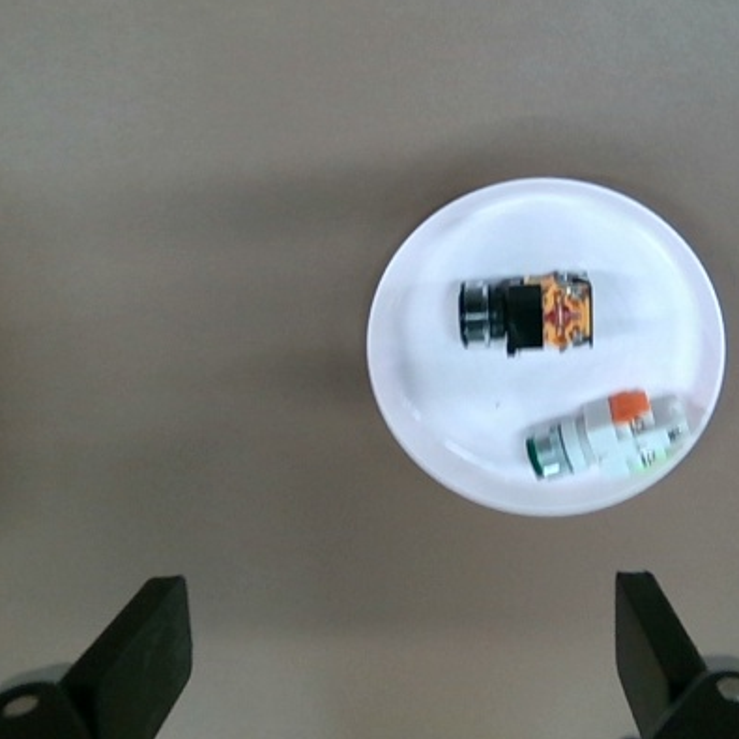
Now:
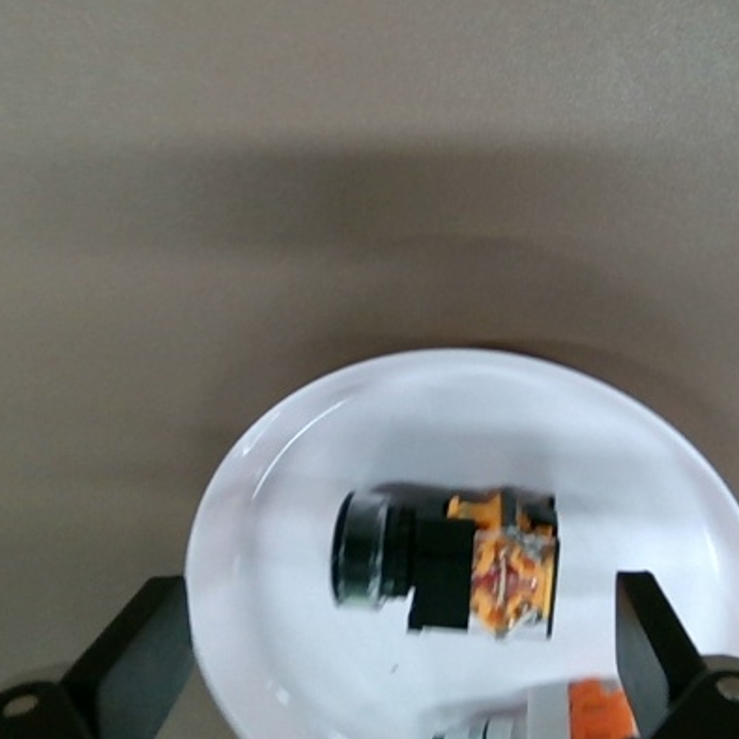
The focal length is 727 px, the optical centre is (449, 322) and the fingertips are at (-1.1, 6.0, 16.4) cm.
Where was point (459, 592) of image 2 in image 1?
[536, 325]
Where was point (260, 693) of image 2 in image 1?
[413, 421]
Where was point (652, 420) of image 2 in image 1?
[640, 209]
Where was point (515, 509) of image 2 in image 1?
[563, 275]
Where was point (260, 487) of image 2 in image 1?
[404, 292]
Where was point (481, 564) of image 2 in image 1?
[547, 306]
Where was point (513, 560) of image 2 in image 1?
[565, 302]
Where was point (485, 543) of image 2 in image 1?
[548, 292]
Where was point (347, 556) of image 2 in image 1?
[468, 315]
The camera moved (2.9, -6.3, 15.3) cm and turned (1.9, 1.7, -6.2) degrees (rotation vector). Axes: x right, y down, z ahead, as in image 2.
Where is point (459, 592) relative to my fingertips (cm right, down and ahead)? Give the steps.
Match in image 1: (536, 325)
Lens distortion: small
Without the rotation = (536, 325) rotated by (-1.9, -1.7, 6.2) degrees = (512, 357)
Disparity in y = 357 - 592 = -235 px
Pixels from centre = 357 - 322 = 35 px
Depth = (focal length * move down - pixels from centre * move ahead) / disparity = (727 * (-6.3) - 35 * 15.3) / (-235) = (-4580.1 - 535.5) / (-235) = -5115.6 / (-235) = 21.8 cm
Right of the camera = (x - centre x) * depth / focal length = (459 - 449) * 21.8 / 727 = 0.3 cm
Down from the camera = (y - centre y) * depth / focal length = (592 - 322) * 21.8 / 727 = 8.1 cm
From the fingertips = (right, down, depth) - fingertips = (0.3, 8.1, 21.8) - (-1.1, 6.0, 16.4) = (1.4, 2.1, 5.4) cm
If I closed now, would that point be between the fingertips? no
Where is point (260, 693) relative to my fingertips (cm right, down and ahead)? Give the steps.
Match in image 1: (413, 421)
Lens distortion: small
Without the rotation = (413, 421) rotated by (-1.9, -1.7, 6.2) degrees = (379, 440)
Disparity in y = 440 - 693 = -253 px
Pixels from centre = 440 - 322 = 118 px
Depth = (focal length * move down - pixels from centre * move ahead) / disparity = (727 * (-6.3) - 118 * 15.3) / (-253) = (-4580.1 - 1805.4) / (-253) = -6385.5 / (-253) = 25.2 cm
Right of the camera = (x - centre x) * depth / focal length = (260 - 449) * 25.2 / 727 = -6.6 cm
Down from the camera = (y - centre y) * depth / focal length = (693 - 322) * 25.2 / 727 = 12.9 cm
From the fingertips = (right, down, depth) - fingertips = (-6.6, 12.9, 25.2) - (-1.1, 6.0, 16.4) = (-5.5, 6.9, 8.8) cm
If I closed now, would that point be between the fingertips? no
